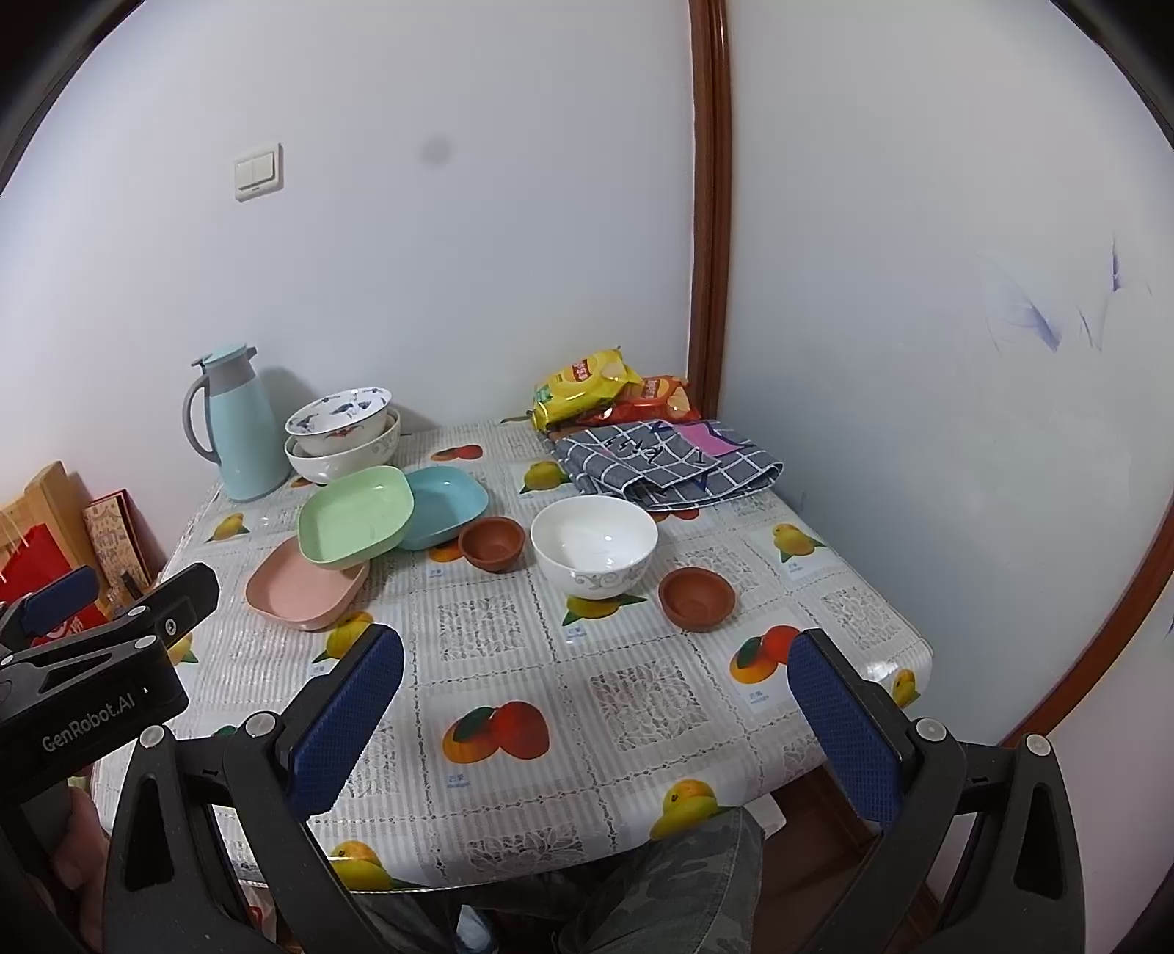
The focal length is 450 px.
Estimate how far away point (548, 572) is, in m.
0.413
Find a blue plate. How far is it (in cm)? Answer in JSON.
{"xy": [450, 498], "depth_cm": 56.9}
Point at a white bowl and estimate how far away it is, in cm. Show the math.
Position in the image: (596, 541)
Edge pixels: (535, 547), (654, 547)
Apparent span = 654 - 535 = 119 px
Real span: about 11.6 cm
Depth = focal length * real span / apparent span = 450 * 11.6 / 119 = 43.9 cm
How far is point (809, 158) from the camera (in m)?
0.478
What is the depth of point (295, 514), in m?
0.543
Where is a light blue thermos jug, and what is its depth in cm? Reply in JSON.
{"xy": [246, 439], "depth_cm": 53.8}
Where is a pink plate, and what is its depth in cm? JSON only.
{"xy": [291, 591], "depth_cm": 41.5}
